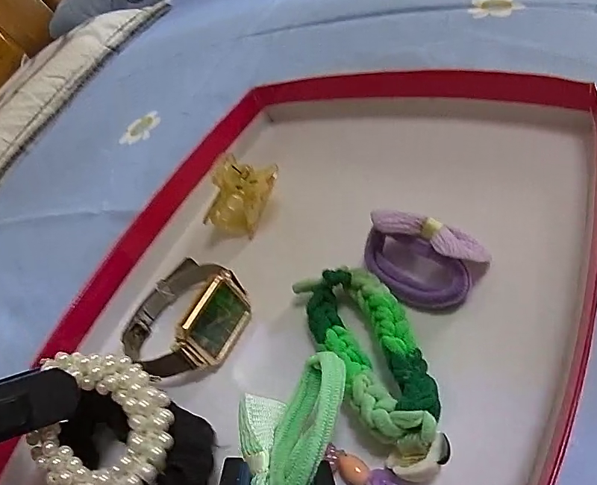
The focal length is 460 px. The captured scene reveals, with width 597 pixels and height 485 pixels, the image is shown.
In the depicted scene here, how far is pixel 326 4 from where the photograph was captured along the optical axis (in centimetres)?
42.9

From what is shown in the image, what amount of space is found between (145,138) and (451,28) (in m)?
0.263

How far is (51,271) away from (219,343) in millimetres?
188

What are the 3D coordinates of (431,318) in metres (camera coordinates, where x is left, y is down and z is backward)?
(-0.048, 0.026, -0.160)

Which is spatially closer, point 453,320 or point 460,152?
point 453,320

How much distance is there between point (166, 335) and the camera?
0.206 metres

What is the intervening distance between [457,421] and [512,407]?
0.061ft

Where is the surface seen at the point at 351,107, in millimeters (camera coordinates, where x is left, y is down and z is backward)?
(-32, -83, -271)

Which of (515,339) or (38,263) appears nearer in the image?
(515,339)

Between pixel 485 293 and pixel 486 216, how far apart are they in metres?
0.040

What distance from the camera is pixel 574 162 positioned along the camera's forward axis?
18.5cm

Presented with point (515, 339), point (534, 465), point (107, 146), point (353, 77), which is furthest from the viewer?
point (107, 146)

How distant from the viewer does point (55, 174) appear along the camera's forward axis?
430 millimetres

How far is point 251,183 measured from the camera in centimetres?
22.6

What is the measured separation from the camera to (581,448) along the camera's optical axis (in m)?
0.109

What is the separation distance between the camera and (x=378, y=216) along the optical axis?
0.177 m

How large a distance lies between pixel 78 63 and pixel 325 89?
0.546 m

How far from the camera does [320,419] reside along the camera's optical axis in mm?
109

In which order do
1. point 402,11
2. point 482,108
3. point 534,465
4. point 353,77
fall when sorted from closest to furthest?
point 534,465, point 482,108, point 353,77, point 402,11

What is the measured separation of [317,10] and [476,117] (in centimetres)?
26.7

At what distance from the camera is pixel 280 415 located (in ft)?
0.417

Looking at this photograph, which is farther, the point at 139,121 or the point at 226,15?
the point at 226,15

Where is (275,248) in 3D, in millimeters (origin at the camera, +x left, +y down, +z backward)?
(11, 3, -218)
